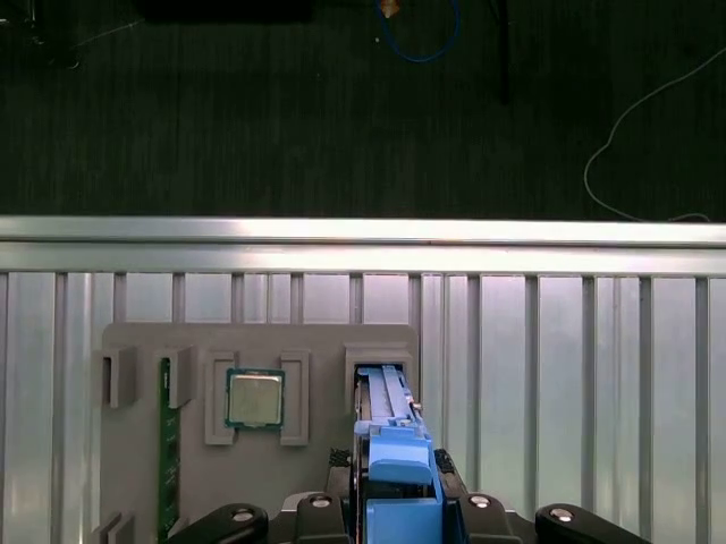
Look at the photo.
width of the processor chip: 3.5 centimetres
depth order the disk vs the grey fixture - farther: The grey fixture
